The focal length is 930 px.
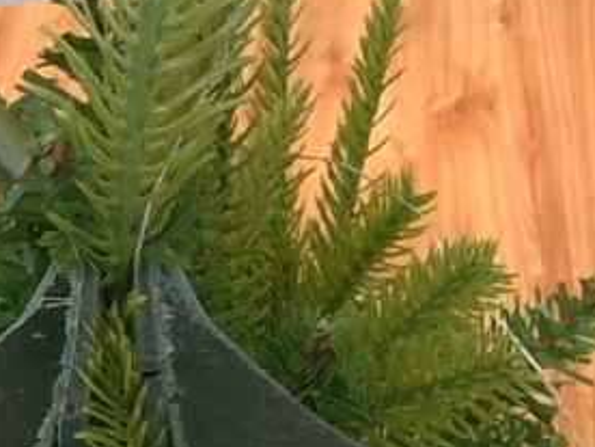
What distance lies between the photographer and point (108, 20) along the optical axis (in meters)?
0.113

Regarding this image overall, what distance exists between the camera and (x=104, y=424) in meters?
0.082

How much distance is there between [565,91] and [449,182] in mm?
101

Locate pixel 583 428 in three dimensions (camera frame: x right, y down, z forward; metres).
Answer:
(0.140, 0.102, 0.512)

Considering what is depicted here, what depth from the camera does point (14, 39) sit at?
2.556ft

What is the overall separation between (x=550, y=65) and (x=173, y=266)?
0.567 m

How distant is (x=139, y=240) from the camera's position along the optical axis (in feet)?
0.419

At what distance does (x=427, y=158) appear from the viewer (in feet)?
2.058

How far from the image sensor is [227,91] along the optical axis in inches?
4.77

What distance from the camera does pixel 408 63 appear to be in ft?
2.224

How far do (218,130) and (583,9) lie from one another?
1.981ft

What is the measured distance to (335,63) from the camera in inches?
27.16

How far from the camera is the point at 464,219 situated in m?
0.596

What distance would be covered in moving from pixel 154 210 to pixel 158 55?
2.4 cm

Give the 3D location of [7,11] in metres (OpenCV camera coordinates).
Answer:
(-0.262, -0.191, 0.806)

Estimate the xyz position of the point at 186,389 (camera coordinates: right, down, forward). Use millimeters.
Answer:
(-11, 16, 89)
